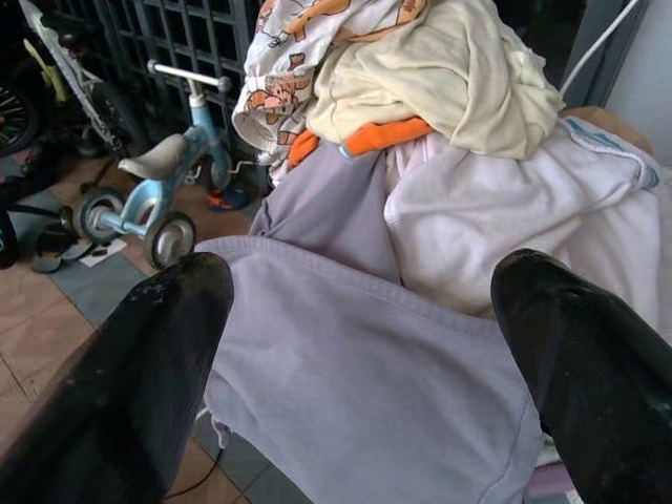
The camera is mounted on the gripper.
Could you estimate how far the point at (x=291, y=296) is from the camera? roughly 27.0 cm
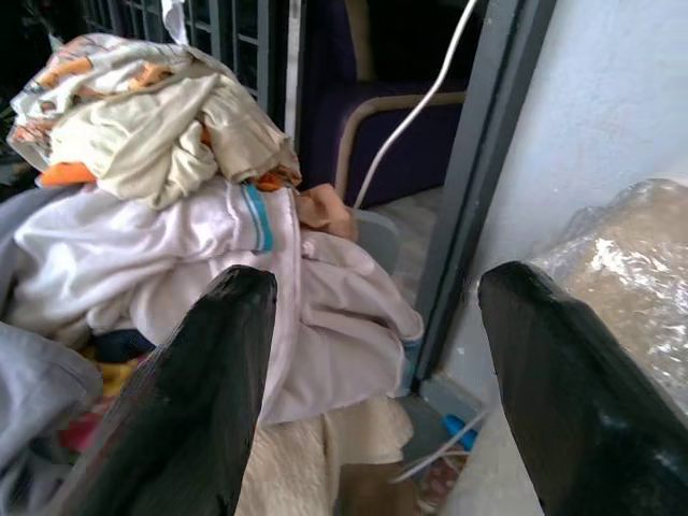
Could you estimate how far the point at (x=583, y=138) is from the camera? roughly 68.4 cm
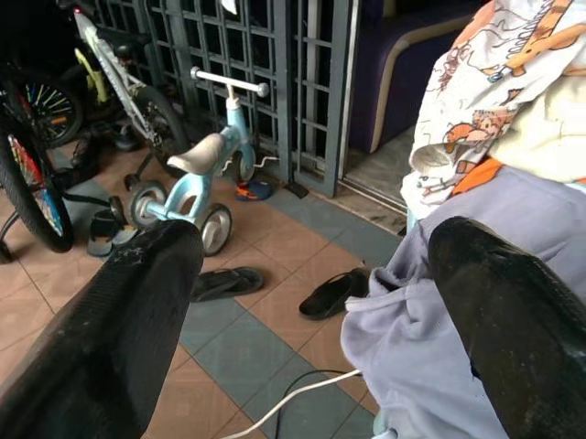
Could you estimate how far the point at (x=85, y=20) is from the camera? roughly 141.7 cm
